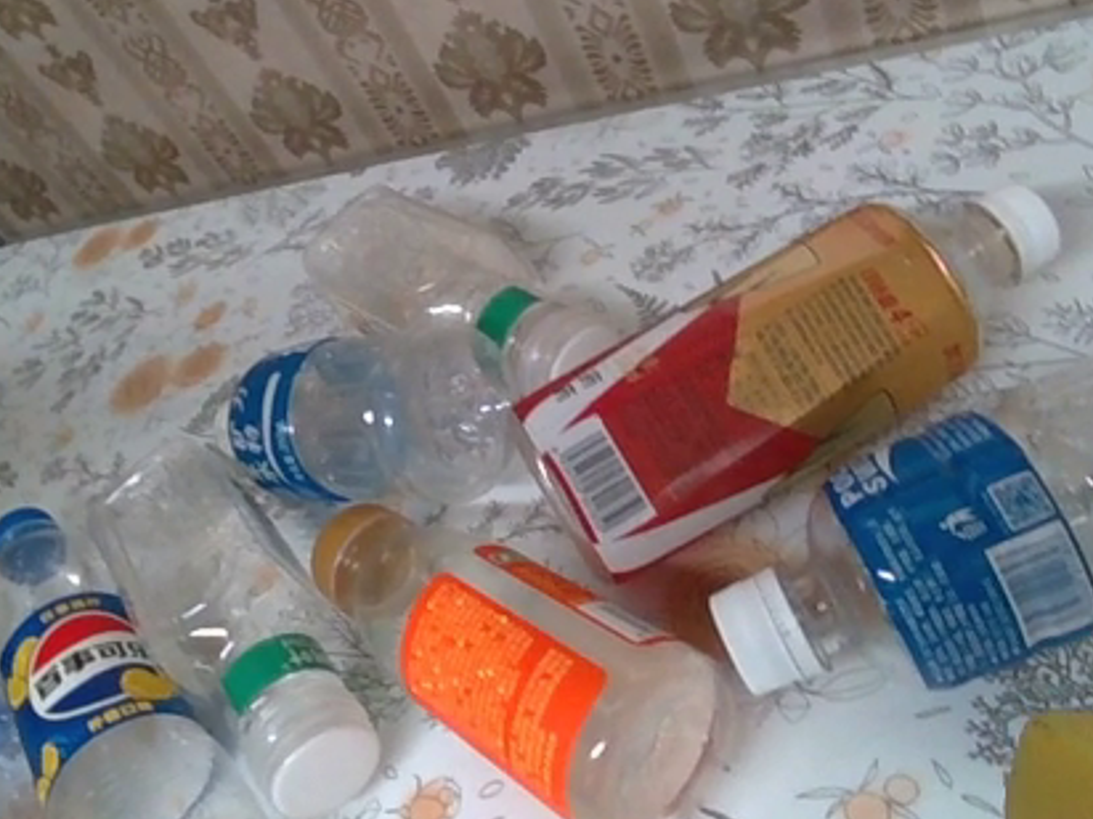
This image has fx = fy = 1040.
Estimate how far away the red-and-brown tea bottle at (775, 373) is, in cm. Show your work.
Actual size ≈ 18.2 cm
Edge pixels: (554, 499), (1053, 217)
Size in pixels = √((1053 − 554)² + (499 − 217)²) = 573 px
Depth = focal length × actual size / size in pixels = 1040 × 18.2 / 573 = 33.0 cm
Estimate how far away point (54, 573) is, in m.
0.458
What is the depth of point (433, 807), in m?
0.336
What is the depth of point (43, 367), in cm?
64.0
